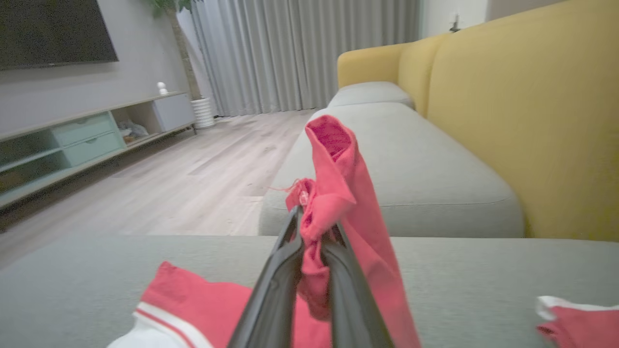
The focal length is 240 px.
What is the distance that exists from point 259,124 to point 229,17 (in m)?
1.596

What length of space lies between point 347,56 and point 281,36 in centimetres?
121.8

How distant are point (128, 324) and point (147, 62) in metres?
3.238

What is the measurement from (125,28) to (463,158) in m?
3.237

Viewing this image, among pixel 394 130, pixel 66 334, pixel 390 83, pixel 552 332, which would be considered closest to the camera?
pixel 552 332

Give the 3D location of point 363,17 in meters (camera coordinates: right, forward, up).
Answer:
(0.662, 2.858, 2.153)

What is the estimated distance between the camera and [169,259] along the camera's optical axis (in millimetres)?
346

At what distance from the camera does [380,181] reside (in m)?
0.517

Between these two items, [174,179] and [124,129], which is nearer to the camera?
[174,179]

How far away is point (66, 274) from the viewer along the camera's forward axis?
341 mm

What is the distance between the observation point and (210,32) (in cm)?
325.2

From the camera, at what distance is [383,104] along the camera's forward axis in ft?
4.237

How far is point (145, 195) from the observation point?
4.840 ft

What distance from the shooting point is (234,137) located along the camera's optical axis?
8.155 feet

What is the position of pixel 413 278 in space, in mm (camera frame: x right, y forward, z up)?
(115, 263, -95)

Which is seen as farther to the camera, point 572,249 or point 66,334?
point 572,249

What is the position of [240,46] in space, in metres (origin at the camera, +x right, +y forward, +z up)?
(-0.967, 3.274, 2.041)

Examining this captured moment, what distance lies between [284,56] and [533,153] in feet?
11.124

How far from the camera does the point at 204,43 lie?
3.336m

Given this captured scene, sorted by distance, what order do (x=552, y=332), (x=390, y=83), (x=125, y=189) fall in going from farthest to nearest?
(x=390, y=83), (x=125, y=189), (x=552, y=332)

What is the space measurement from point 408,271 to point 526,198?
394mm

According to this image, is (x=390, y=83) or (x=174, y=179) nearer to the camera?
(x=174, y=179)

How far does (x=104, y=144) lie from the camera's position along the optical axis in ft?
5.988
